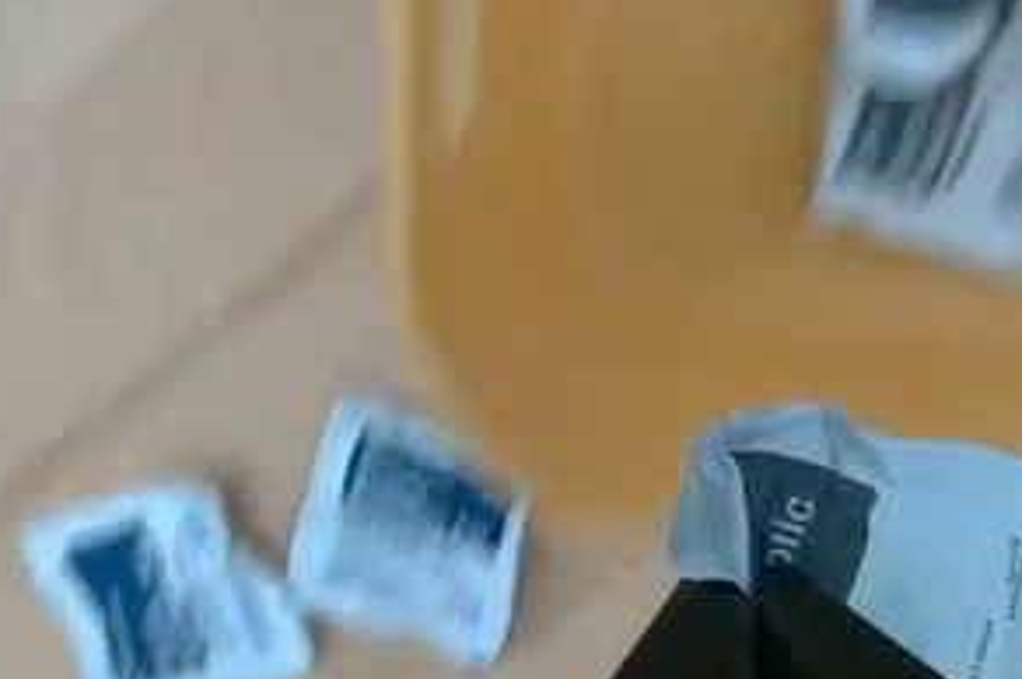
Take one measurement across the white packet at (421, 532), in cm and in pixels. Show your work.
True size ≈ 4.4 cm
Edge pixels: (309, 495), (519, 565)
Size in pixels = √((519 - 309)² + (565 - 495)²) = 221 px
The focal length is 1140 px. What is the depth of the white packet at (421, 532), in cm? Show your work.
Depth = focal length · true size / size in pixels = 1140 · 4.4 / 221 = 22.7 cm
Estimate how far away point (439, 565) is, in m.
0.229
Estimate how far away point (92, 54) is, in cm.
20.1
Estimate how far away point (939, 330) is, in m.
0.212
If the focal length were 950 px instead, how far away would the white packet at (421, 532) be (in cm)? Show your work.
Depth = focal length · true size / size in pixels = 950 · 4.4 / 221 = 18.9 cm
